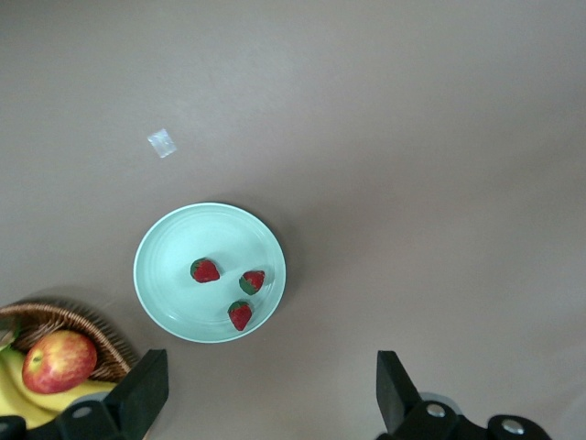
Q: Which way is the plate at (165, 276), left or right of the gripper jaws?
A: For the plate at (165, 276), it's left.
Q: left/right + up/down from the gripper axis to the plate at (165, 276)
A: The in-plane displacement from the gripper axis to the plate at (165, 276) amounts to 16.8 cm to the left and 3.7 cm down.
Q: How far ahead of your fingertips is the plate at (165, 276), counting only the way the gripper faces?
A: Roughly 31.5 cm ahead of the tips.
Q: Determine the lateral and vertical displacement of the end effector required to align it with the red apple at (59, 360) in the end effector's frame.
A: Move the gripper 27.1 cm to the left and 12.2 cm down.
